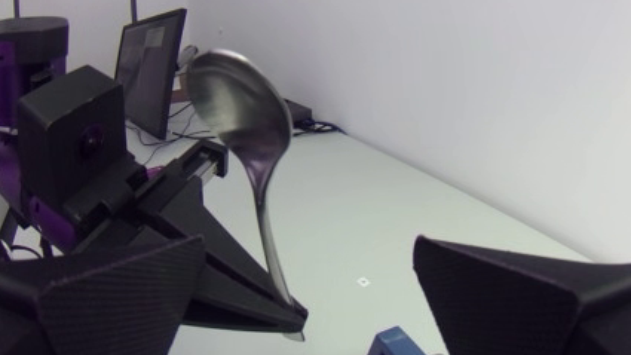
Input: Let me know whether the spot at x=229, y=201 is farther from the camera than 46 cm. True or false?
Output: true
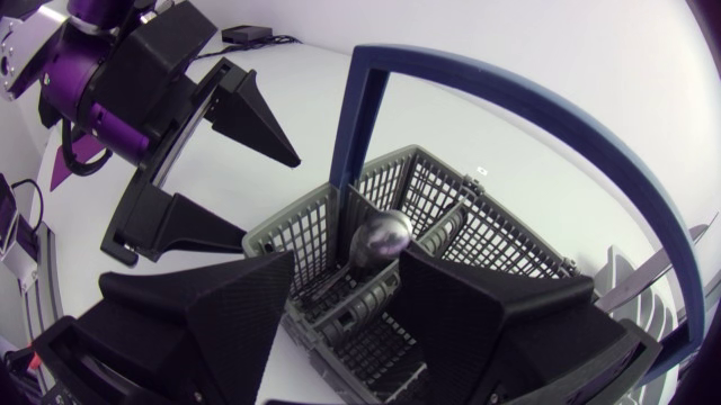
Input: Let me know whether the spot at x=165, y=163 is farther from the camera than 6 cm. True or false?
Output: true
